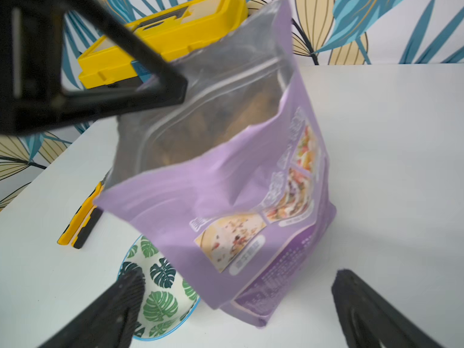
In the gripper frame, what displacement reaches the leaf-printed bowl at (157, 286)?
left 0.11 m / down 0.17 m / forward 0.11 m

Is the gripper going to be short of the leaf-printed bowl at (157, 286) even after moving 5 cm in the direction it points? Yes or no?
yes

